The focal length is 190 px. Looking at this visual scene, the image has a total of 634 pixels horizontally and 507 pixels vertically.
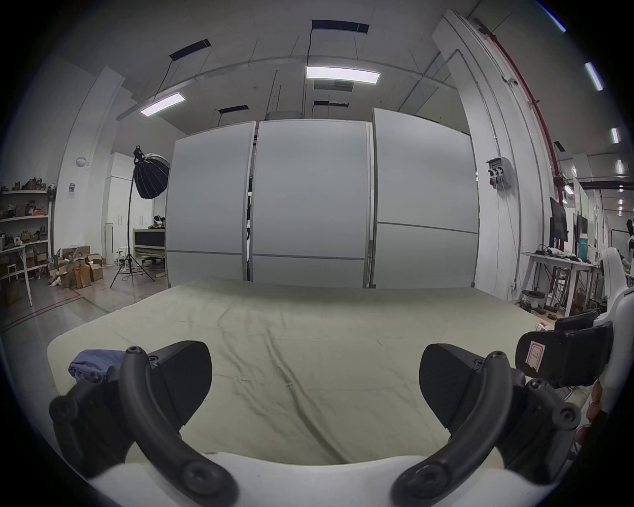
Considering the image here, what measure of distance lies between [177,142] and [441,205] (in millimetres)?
2736

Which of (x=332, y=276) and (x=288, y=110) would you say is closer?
(x=332, y=276)

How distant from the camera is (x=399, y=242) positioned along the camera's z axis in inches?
58.15

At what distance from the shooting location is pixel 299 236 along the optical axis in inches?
59.17

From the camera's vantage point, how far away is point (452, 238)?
4.802ft

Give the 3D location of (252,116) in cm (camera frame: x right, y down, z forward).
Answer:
(-261.4, -556.4, 592.6)

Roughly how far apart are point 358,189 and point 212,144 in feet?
4.713

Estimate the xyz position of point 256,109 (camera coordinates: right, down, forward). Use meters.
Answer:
(-2.291, -5.515, 5.495)

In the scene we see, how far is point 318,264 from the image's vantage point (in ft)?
4.997

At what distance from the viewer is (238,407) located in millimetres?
265

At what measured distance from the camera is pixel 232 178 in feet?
4.723

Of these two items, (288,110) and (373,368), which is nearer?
(373,368)

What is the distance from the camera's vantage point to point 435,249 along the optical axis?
147.6 cm

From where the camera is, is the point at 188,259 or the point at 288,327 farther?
the point at 188,259

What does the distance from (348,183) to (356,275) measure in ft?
2.490

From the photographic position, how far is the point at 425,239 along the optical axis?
1.469 metres

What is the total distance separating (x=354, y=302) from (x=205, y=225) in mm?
1423

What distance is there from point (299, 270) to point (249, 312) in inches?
33.34

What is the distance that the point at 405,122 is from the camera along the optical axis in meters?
1.353

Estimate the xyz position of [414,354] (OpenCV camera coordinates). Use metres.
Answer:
(0.286, 0.292, 0.451)

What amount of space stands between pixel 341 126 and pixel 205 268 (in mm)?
1767

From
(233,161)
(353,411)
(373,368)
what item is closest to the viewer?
(353,411)

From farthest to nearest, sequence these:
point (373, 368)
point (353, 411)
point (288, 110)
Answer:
point (288, 110) → point (373, 368) → point (353, 411)
